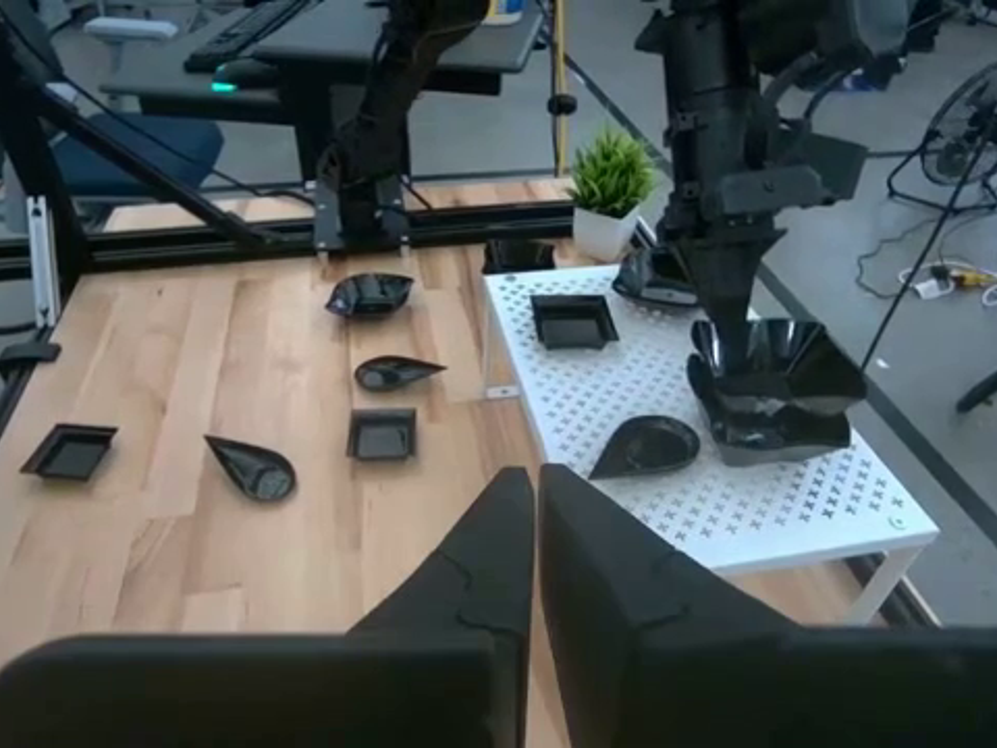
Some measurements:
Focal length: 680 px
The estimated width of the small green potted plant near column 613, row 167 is 8.7 cm.
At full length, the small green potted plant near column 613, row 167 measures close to 14.8 cm.
